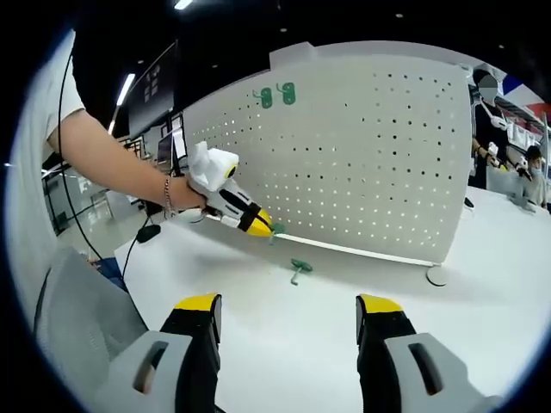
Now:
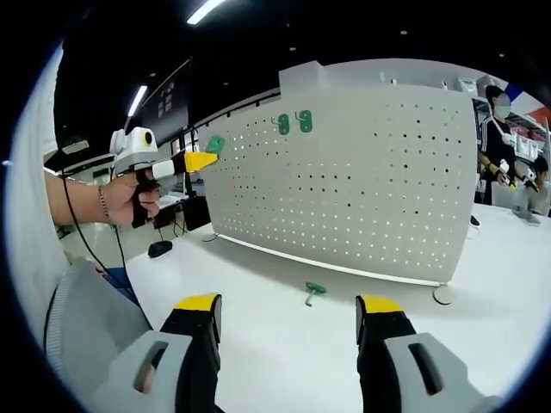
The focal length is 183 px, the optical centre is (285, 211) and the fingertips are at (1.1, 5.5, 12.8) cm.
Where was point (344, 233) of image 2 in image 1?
[331, 208]
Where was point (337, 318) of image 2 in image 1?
[324, 297]
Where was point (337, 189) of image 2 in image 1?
[322, 162]
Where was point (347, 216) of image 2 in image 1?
[333, 190]
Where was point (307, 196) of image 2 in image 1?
[292, 170]
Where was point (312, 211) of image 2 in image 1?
[297, 185]
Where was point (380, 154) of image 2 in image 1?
[367, 125]
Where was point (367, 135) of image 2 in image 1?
[354, 106]
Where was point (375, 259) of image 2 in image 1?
[364, 236]
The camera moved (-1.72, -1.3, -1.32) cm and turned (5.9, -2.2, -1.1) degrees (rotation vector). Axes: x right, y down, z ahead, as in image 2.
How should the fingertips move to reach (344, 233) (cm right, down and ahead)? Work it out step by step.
Same point in image 1: (331, 208)
Lens distortion: small
With the camera's turn undone = (331, 208) rotated by (-5.9, 2.2, 1.1) degrees = (339, 228)
Parallax in x = 339 - 344 = -5 px, too small to triangulate
Depth ≈ 34.9 cm
Right of the camera ≈ 11.8 cm
Down from the camera ≈ 4.4 cm
Offset = (right, down, depth) - fingertips = (11.8, 4.4, 34.9) - (1.1, 5.5, 12.8) = (10.7, -1.1, 22.1) cm
Would the fingertips close on that exact spot? no
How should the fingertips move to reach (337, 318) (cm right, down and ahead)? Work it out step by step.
Same point in image 1: (324, 297)
Lens distortion: too large to triangulate
Depth ≈ 25.4 cm
Right of the camera ≈ 8.4 cm
Down from the camera ≈ 17.6 cm
Offset = (right, down, depth) - fingertips = (8.4, 17.6, 25.4) - (1.1, 5.5, 12.8) = (7.3, 12.1, 12.6) cm
Would the fingertips close on that exact spot? no
